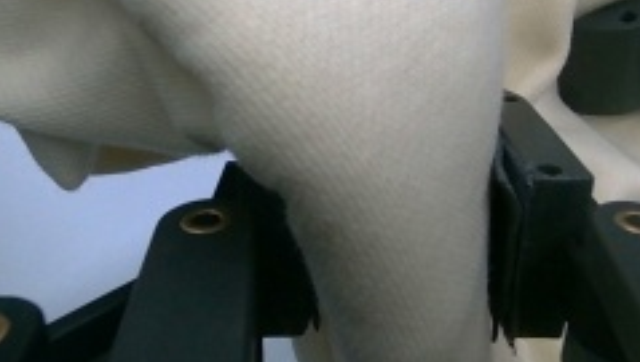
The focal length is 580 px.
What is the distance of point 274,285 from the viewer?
0.09 m

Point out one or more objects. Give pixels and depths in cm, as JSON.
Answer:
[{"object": "cream cloth", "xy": [373, 100], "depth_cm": 6.5}]

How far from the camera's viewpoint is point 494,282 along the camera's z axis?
0.281 feet

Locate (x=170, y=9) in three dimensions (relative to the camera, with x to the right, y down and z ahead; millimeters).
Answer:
(-16, -18, 61)

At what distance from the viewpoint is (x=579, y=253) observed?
76 millimetres

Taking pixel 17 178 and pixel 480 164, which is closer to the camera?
pixel 480 164

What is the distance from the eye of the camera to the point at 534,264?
7.9 centimetres

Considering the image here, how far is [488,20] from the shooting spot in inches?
2.86

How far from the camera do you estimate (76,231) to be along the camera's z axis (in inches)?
10.87

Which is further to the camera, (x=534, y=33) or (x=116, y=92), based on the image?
(x=534, y=33)

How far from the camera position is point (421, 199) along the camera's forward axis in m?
0.07

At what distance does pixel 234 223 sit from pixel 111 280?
7.75 inches

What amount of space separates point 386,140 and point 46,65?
0.04 m

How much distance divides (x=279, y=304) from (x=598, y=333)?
4.5 centimetres

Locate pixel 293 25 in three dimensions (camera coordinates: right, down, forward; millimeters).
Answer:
(-3, -17, 62)

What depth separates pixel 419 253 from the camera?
7.2cm

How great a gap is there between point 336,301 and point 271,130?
26 mm

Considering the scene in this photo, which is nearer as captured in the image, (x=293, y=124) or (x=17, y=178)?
(x=293, y=124)
